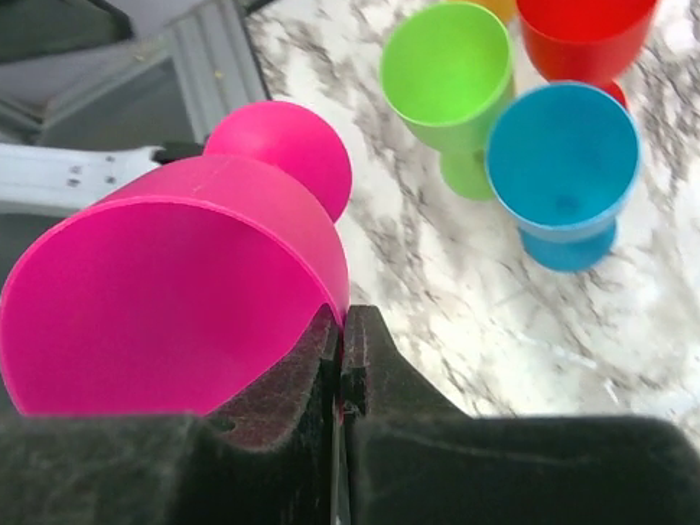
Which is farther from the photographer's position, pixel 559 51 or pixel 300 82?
pixel 300 82

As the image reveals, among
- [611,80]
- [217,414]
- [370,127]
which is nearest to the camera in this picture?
[217,414]

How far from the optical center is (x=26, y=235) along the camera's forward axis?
2.191 ft

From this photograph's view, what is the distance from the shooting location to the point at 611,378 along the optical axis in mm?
421

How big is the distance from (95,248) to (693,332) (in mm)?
411

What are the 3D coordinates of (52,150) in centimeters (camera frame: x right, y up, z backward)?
(-23.0, 8.7, -44.4)

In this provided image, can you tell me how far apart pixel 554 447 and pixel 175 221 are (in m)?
0.159

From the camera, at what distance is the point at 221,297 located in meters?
0.189

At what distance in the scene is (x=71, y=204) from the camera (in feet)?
1.437

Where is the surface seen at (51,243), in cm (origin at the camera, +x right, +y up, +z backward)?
(-7.0, 0.5, -13.6)

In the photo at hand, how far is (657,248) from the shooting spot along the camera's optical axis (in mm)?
425

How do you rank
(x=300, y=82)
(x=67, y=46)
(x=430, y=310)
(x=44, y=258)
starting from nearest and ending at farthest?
(x=44, y=258)
(x=67, y=46)
(x=430, y=310)
(x=300, y=82)

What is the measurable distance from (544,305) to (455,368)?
0.088 metres

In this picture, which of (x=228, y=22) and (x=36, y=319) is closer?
(x=36, y=319)

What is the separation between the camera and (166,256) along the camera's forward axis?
7.00 inches

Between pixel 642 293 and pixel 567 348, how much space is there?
70 mm

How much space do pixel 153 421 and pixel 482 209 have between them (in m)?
0.466

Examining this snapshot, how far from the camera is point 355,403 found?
8.6 cm

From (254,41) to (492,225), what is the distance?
33.2cm

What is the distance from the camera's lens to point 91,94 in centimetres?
67.8

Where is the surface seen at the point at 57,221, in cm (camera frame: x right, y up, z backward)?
(-33.3, 4.7, -65.5)

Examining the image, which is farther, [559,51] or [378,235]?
[378,235]

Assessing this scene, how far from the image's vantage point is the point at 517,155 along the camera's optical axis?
350 mm
